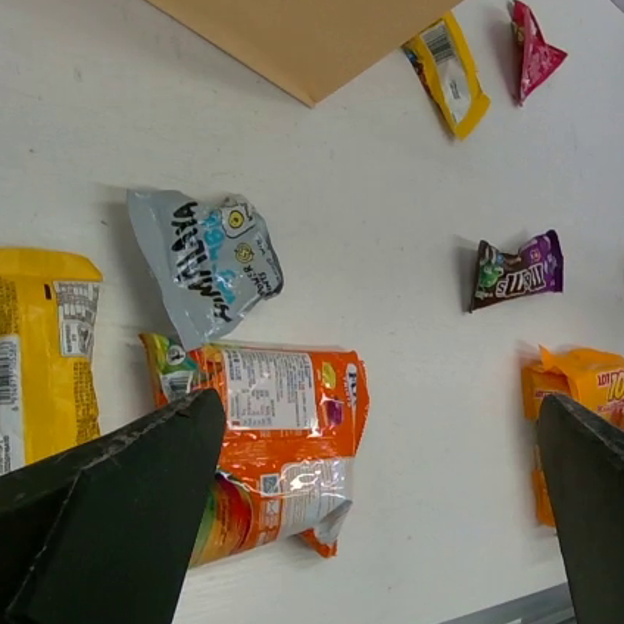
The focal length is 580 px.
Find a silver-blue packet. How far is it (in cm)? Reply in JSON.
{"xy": [211, 262], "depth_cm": 32.7}
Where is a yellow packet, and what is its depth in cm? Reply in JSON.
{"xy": [25, 356], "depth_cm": 26.1}
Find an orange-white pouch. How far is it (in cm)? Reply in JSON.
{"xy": [270, 437], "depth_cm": 32.4}
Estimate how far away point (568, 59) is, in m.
0.657
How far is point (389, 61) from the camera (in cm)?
46.9
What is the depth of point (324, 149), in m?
0.417
